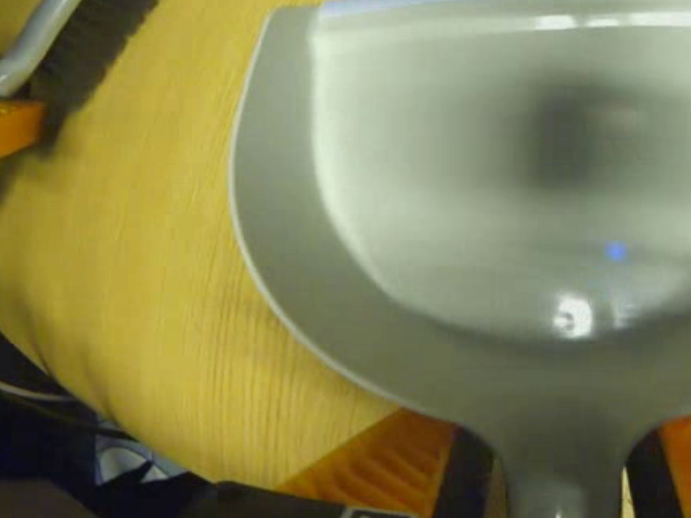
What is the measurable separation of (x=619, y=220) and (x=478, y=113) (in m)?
0.059

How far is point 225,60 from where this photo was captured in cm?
21.3

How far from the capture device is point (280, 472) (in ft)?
0.639

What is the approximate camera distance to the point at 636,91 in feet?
0.425

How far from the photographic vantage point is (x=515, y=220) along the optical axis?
153mm

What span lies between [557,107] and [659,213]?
5.0cm

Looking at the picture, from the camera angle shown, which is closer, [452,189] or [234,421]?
[452,189]

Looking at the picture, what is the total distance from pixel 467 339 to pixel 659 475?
0.078 meters

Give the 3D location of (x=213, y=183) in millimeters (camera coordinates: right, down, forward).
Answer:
(-56, -32, 209)

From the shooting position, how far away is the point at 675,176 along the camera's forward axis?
12.9 centimetres

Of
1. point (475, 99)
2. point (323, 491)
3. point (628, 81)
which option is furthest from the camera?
point (475, 99)

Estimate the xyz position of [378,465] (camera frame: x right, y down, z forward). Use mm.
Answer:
(3, 55, 114)

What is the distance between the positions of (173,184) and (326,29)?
0.331ft

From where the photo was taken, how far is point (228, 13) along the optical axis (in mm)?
216

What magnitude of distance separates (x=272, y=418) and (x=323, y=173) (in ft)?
0.352

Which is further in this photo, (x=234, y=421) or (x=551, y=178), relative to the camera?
(x=234, y=421)

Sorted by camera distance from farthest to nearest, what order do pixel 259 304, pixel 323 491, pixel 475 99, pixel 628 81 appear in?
pixel 259 304 → pixel 475 99 → pixel 628 81 → pixel 323 491

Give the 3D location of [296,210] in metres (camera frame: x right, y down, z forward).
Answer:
(-0.016, -0.017, 0.170)

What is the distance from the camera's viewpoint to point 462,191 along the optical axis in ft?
0.524

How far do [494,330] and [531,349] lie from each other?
14 millimetres

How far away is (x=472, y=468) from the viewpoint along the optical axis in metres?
0.110

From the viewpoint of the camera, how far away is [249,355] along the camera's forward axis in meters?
0.199

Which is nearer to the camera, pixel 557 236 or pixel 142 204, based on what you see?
pixel 557 236
